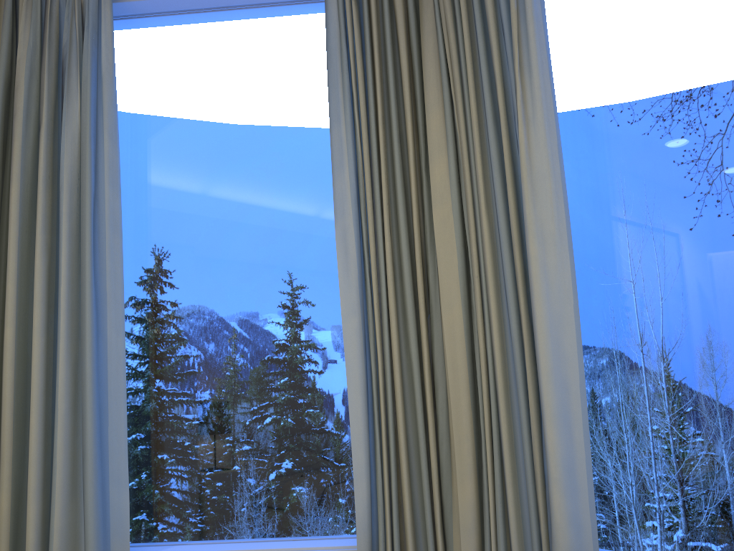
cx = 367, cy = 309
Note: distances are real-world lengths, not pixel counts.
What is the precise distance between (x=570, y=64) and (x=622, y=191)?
1.09 ft

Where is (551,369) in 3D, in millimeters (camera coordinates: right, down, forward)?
(365, 119, 1257)

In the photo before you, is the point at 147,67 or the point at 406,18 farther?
the point at 147,67

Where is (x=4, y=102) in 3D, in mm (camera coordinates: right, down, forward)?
(-933, -534, 1634)

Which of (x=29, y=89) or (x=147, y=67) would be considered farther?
(x=147, y=67)

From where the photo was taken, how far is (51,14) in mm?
1657

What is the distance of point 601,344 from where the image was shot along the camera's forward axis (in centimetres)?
133

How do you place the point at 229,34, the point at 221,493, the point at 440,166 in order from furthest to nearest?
the point at 229,34 → the point at 221,493 → the point at 440,166

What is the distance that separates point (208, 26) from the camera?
178 centimetres

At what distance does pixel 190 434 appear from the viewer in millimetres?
1636

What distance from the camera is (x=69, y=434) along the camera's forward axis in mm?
1505

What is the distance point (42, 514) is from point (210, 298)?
2.10 ft

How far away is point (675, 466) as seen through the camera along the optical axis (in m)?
1.20

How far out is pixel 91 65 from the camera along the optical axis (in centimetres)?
162

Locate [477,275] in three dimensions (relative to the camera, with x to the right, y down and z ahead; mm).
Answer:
(250, -76, 1430)

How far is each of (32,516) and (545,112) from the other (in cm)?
145

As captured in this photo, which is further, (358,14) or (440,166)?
(358,14)

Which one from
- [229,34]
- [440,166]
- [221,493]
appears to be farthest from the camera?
[229,34]

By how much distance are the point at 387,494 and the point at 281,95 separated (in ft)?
3.57

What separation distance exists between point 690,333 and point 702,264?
13cm

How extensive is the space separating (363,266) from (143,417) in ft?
2.27

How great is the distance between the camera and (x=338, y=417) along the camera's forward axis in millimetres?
1618

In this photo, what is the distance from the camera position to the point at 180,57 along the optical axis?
5.82 feet
